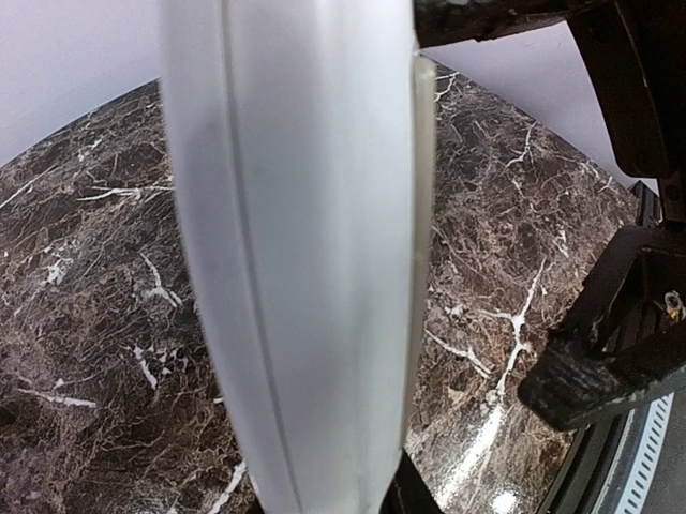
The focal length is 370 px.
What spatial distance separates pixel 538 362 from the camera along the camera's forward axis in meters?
0.064

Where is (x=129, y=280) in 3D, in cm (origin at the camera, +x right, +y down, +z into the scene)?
(-18.3, 1.9, 29.4)

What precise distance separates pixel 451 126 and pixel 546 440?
42.0 cm

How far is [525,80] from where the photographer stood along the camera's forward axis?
1.923ft

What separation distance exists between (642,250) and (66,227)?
17.16 inches

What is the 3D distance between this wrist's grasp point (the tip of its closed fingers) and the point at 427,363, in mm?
212

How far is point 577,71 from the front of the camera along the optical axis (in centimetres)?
50.0

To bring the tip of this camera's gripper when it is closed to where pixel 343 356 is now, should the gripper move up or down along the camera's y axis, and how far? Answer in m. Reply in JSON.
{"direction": "up", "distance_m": 0.041}

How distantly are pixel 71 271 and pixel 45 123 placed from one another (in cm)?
29.3

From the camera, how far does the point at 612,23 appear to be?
63 mm

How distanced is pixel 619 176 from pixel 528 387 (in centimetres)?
72.4

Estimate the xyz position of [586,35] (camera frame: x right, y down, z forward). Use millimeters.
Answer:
(71, -63, 73)

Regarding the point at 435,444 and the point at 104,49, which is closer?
the point at 435,444

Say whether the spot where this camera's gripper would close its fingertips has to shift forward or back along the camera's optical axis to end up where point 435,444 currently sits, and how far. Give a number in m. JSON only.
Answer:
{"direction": "forward", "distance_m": 0.159}

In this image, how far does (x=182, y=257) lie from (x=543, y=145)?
0.549 metres

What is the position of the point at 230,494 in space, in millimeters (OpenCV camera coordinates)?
(-72, 163, 213)

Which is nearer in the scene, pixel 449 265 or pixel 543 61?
pixel 449 265

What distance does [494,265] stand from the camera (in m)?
0.356

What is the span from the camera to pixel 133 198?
1.135 feet

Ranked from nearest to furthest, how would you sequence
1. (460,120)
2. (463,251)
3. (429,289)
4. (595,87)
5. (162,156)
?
1. (595,87)
2. (429,289)
3. (463,251)
4. (162,156)
5. (460,120)

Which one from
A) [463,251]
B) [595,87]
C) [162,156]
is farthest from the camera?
[162,156]

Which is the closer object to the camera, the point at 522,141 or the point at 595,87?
the point at 595,87

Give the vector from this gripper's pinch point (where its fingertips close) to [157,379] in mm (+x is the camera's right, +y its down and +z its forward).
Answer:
(-139, 39, 159)

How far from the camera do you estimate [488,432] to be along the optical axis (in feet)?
0.851

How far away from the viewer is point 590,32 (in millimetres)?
71

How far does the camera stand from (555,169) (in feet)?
1.569

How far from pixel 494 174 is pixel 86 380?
50.2 centimetres
